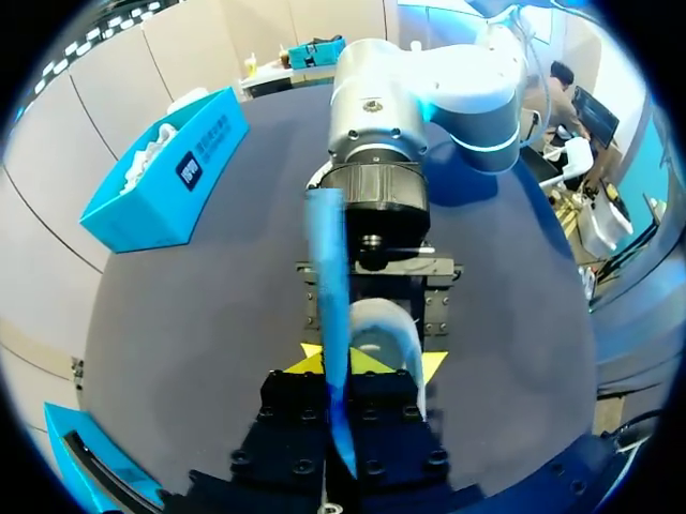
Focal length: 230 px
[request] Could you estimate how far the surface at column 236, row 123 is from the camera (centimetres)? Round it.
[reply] The surface at column 236, row 123 sits about 42 centimetres away.
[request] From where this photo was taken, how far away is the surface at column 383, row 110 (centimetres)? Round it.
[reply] Depth: 16 centimetres.
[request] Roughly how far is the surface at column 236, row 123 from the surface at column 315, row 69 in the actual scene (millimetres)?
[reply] They're about 1078 millimetres apart.
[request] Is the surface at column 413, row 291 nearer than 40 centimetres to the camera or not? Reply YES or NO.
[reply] YES.
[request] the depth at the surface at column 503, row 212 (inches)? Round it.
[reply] Looks like 11 inches.
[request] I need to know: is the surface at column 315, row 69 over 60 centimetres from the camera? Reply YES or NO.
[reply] YES.
